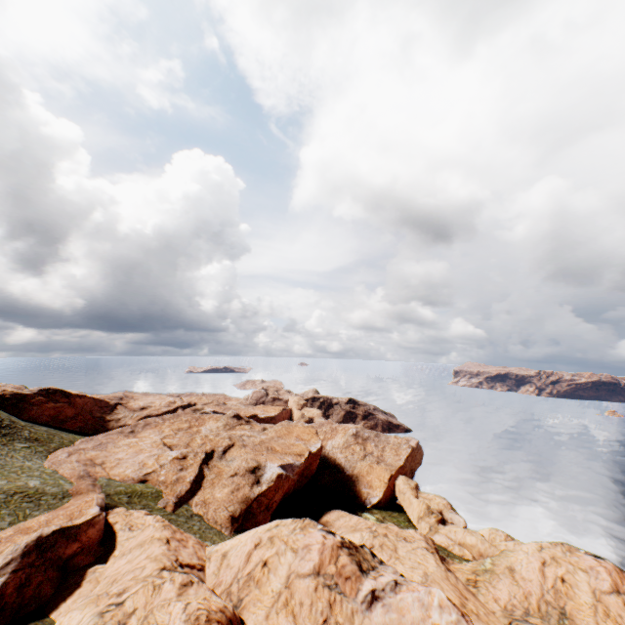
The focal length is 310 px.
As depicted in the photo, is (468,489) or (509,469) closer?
(468,489)

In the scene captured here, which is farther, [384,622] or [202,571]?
[202,571]

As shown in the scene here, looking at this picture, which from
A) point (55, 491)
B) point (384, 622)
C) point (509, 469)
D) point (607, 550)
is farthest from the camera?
point (509, 469)

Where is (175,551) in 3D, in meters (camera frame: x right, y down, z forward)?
(-9.94, 17.30, 22.64)

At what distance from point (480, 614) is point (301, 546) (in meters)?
15.0

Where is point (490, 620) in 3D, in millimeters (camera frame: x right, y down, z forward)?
(13358, 23093, 23422)

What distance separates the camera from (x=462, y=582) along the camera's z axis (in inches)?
1110

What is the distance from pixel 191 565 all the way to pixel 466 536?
35.9m

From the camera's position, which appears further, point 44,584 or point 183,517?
point 183,517

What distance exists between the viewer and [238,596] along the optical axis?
792 inches

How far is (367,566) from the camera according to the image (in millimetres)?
22375

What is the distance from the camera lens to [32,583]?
18641mm

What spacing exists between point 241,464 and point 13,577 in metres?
24.2

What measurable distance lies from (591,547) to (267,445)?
4950cm

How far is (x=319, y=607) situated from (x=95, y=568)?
1542cm

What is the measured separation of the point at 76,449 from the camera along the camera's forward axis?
42.3m

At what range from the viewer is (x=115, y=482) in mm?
36031

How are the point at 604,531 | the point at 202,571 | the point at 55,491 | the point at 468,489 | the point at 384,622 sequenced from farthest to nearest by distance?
the point at 468,489 > the point at 604,531 > the point at 55,491 > the point at 202,571 > the point at 384,622

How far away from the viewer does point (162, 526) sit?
25.2 metres

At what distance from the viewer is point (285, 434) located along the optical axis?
55.6 meters

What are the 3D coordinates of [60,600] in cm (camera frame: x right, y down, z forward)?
(-1527, 1740, 1891)

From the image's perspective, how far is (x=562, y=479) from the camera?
68.4 meters

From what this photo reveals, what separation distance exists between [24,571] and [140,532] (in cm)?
818
